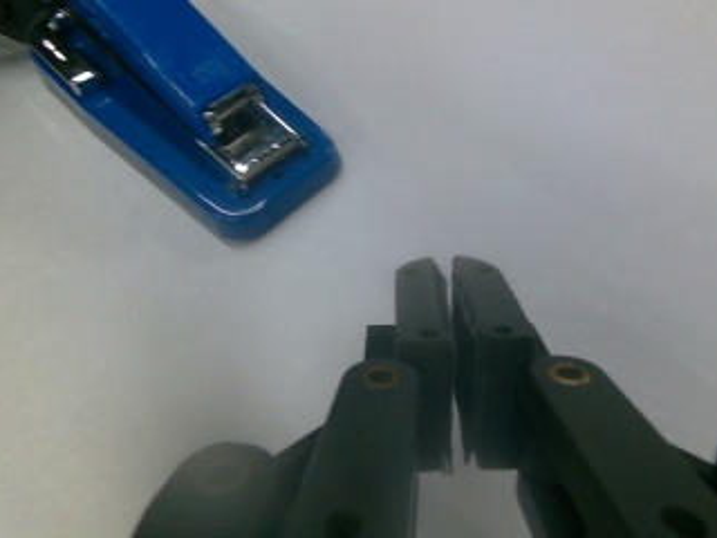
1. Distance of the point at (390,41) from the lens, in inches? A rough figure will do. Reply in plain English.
It's 8 inches away.
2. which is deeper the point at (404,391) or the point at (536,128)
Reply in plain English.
Farther: the point at (536,128)
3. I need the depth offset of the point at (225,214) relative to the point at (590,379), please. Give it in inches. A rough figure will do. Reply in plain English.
About 3 inches further away.
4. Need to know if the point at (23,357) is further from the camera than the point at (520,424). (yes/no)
Yes
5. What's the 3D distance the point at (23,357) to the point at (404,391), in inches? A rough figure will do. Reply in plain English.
5 inches
